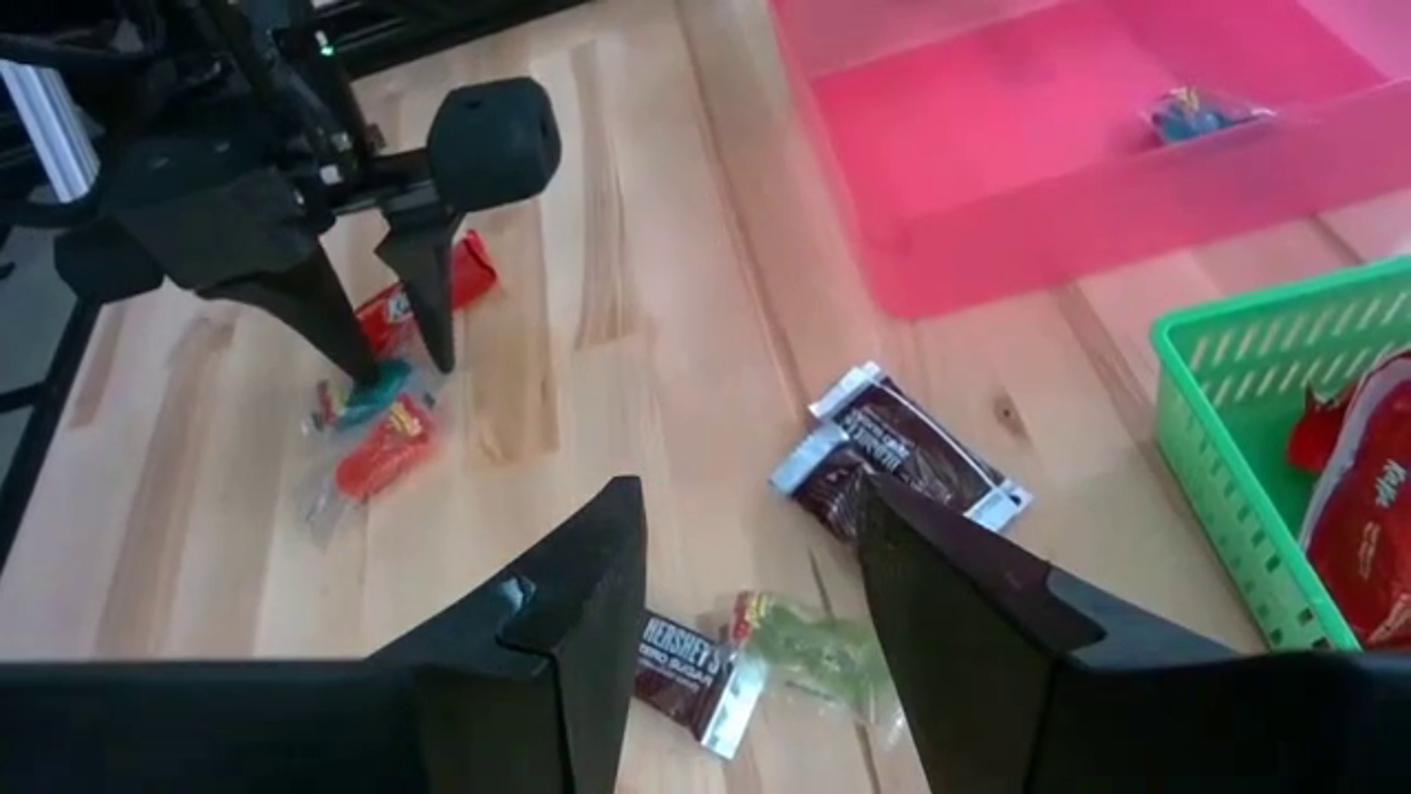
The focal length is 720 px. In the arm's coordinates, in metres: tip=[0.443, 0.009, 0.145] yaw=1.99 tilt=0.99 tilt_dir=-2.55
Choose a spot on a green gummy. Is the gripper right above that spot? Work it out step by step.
Green gummy: pixel (821, 653)
Spot straight below the gripper: (851, 707)
Error right in the picture ≈ -0.008 m
Error up in the picture ≈ 0.017 m
Picture right, in the arm's axes = (cos(yaw), sin(yaw)) = (cos(1.99), sin(1.99)) = (-0.407, 0.913)
Picture up, in the arm's axes = (-sin(yaw), cos(yaw)) = (-0.913, -0.407)
Move = error right × picture right + error up × picture up = -0.008 × (-0.407, 0.913) + 0.017 × (-0.913, -0.407) = (-0.012, -0.014) m
New position = tip + move = (0.443, 0.009) + (-0.012, -0.014) = (0.431, -0.005) m
Distance to move = √((-0.012)² + (-0.014)²) = 0.018 m
Lined up (within 0.02 m)? 0.018 < 0.02, so yes
